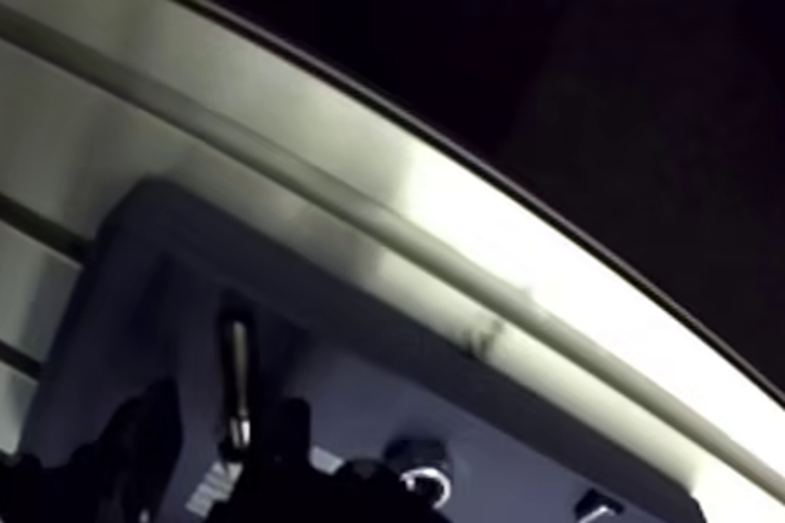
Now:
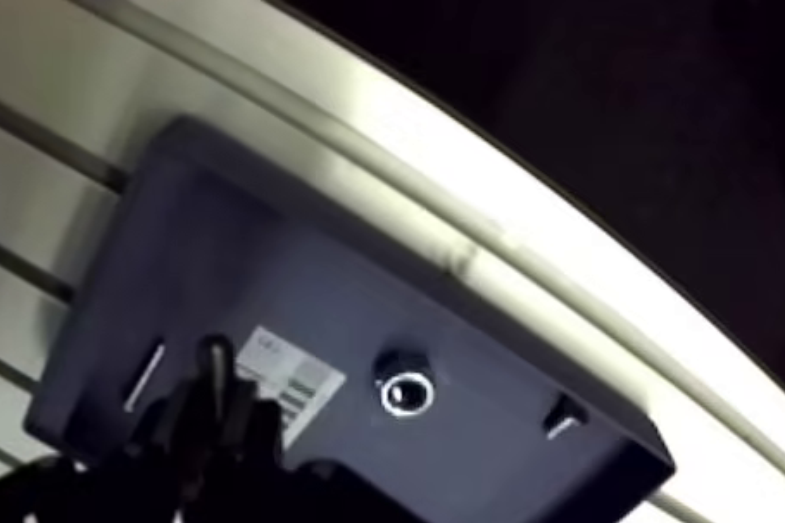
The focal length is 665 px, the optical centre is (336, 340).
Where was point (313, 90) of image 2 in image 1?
[298, 140]
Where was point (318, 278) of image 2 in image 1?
[314, 361]
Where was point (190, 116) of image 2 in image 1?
[156, 177]
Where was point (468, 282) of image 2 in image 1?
[492, 361]
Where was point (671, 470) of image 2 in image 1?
out of view
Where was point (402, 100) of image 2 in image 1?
[409, 152]
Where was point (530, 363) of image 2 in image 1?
[561, 462]
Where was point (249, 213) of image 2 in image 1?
[230, 289]
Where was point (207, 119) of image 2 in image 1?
[177, 179]
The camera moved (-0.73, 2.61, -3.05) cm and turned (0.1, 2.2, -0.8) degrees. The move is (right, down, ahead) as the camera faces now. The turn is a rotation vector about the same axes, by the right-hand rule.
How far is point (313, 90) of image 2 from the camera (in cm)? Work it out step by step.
Same point in image 1: (298, 140)
Lens distortion: too large to triangulate
Depth ≈ 18.7 cm
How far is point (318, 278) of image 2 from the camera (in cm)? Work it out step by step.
Same point in image 1: (314, 361)
Lens distortion: small
With the camera's turn undone = (314, 361) rotated by (-0.1, -2.2, 0.8) degrees = (288, 362)
Shift in y = 362 − 278 = 84 px
Pixels from centre = 362 − 340 = 22 px
Depth = (focal length × move down − pixels from centre × move ahead) ÷ shift = (665 × 2.61 − 22 × (-3.05)) ÷ 84 = (1735.65 − (-67.1)) ÷ 84 = 1802.75 ÷ 84 = 21.5 cm
